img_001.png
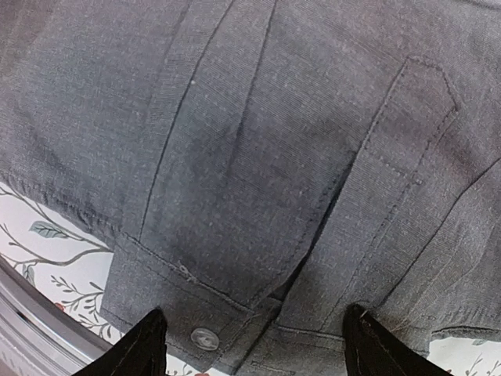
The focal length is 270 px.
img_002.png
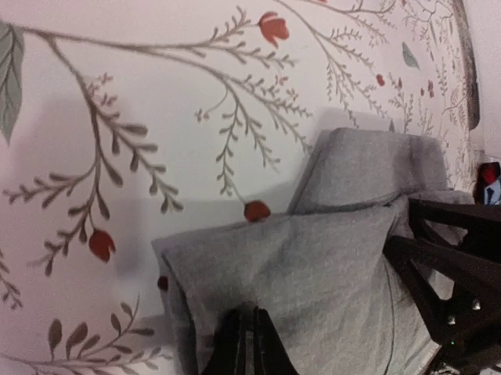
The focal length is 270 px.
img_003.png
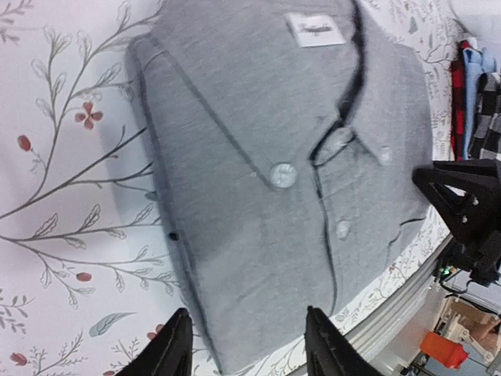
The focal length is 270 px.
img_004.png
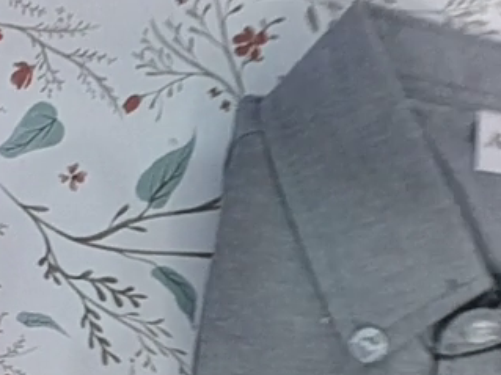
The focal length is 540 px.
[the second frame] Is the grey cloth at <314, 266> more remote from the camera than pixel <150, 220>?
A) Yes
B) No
A
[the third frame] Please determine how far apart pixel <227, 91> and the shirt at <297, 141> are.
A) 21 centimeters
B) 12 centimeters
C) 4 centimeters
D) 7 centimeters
C
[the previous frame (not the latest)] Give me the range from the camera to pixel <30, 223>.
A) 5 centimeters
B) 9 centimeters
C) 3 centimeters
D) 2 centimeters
B
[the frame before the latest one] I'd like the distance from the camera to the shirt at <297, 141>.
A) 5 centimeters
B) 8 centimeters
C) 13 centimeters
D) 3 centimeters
C
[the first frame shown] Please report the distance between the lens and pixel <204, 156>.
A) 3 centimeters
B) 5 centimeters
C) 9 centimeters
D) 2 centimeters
C
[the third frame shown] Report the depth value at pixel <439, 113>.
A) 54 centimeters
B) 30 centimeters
B
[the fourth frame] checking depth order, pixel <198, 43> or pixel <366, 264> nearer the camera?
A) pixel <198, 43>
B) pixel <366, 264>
B
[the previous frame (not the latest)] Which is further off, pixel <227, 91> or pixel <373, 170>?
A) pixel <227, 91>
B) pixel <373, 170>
B
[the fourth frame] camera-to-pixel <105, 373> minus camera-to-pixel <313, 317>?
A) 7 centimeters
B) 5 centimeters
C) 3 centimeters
C
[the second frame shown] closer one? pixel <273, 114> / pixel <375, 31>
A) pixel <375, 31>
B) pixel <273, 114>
B
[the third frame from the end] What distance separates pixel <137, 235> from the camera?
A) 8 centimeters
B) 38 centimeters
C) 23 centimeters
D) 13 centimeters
A
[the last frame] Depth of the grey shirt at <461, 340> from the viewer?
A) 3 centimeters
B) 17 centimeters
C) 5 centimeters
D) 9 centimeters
B
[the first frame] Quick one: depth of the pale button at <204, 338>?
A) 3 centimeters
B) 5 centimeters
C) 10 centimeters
C
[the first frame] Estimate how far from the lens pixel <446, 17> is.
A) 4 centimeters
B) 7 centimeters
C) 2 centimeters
B
